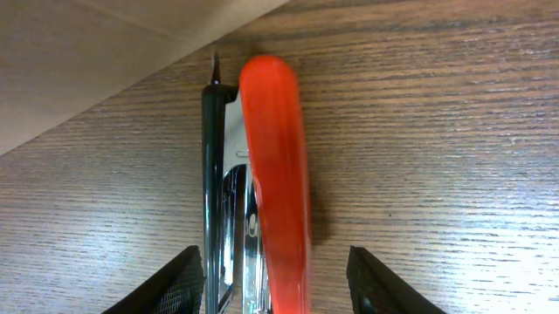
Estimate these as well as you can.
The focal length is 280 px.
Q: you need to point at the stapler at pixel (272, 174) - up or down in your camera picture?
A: up
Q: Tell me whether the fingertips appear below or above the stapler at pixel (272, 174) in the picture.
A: below
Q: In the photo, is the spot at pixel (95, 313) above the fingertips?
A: no
